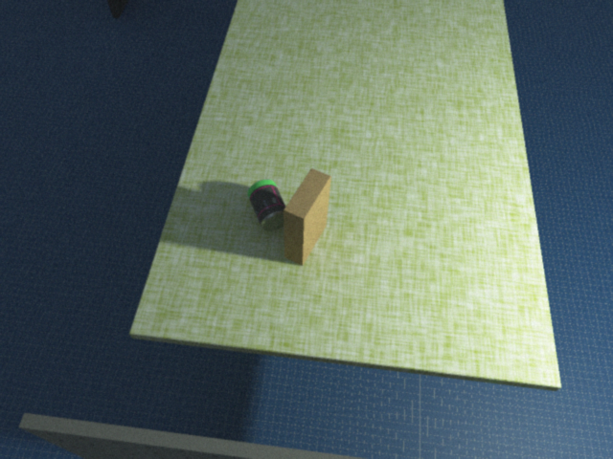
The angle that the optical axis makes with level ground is 57°.
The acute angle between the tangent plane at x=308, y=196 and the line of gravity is 90°.
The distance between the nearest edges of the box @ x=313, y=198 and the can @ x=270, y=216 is 0.03 meters.
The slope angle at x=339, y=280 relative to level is 0°.
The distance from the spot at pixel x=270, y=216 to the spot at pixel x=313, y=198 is 0.16 meters.
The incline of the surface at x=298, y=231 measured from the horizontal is 90°.
